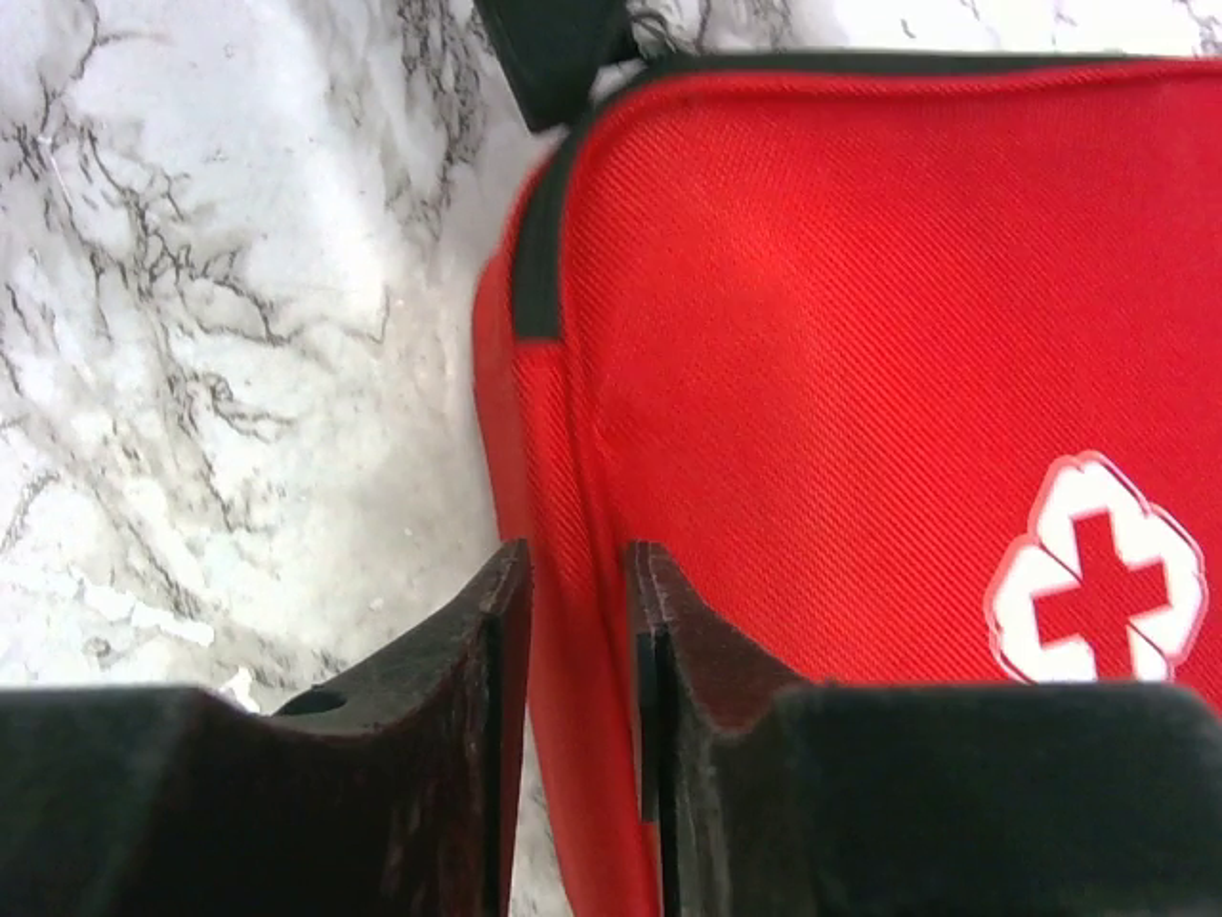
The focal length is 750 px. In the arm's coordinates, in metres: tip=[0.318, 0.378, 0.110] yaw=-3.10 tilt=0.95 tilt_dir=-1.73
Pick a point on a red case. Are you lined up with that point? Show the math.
Red case: at (854, 329)
Where the gripper would land if it went straight down: (575, 552)
Error right in the image ≈ 0.065 m
Error up in the image ≈ 0.049 m
Image right, in the arm's axes = (cos(yaw), sin(yaw)) = (cos(-3.10), sin(-3.10)) = (-0.999, -0.042)
Image up, in the arm's axes = (-sin(yaw), cos(yaw)) = (0.042, -0.999)
Move = error right × image right + error up × image up = 0.065 × (-0.999, -0.042) + 0.049 × (0.042, -0.999) = (-0.063, -0.052) m
New position = tip + move = (0.318, 0.378) + (-0.063, -0.052) = (0.255, 0.326) m
Length of the move = √((-0.063)² + (-0.052)²) = 0.082 m
Lined up (within 0.02 m)? 0.082 ≥ 0.02, so no
